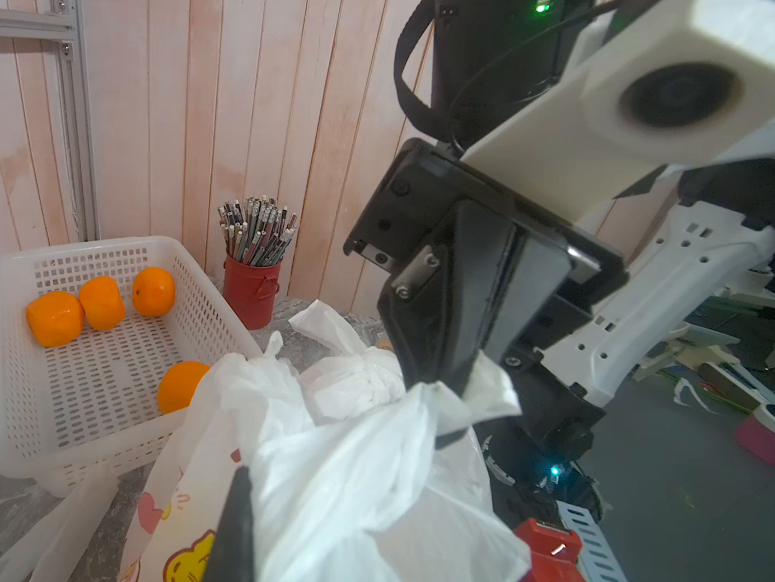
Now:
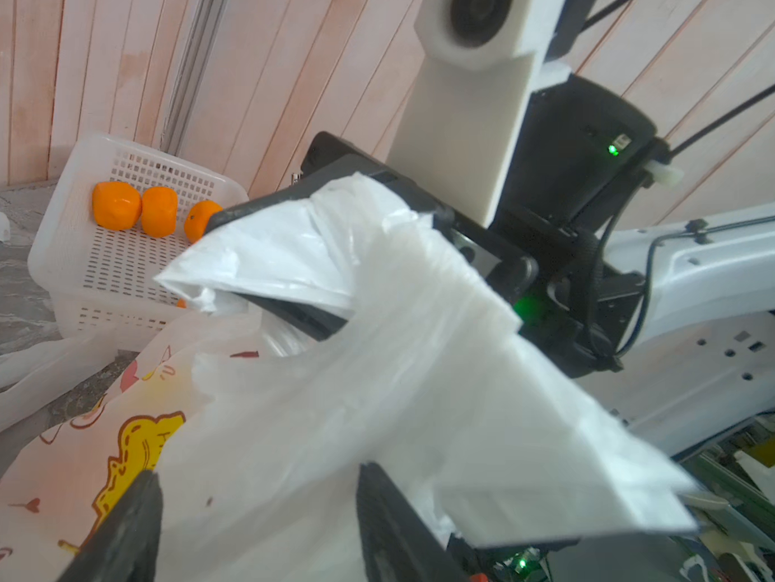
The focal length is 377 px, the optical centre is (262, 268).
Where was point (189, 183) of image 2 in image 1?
[121, 259]
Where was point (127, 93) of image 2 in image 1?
[21, 195]
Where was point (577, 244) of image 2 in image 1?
moved
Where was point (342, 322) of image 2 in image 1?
moved
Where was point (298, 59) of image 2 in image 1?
[179, 90]
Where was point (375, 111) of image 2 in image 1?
[273, 112]
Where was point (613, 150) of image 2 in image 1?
moved
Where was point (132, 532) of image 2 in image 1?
on the gripper
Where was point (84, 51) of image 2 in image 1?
out of view
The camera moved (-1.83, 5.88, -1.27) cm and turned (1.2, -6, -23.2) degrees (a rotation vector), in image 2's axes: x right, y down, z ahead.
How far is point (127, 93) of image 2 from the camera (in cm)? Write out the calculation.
In image 1: (21, 195)
Lens distortion: small, but non-square pixels can throw off triangulation
Estimated depth ≈ 67.9 cm
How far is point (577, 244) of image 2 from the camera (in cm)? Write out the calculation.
In image 1: it moved, so can't triangulate
Estimated depth ≈ 19.4 cm
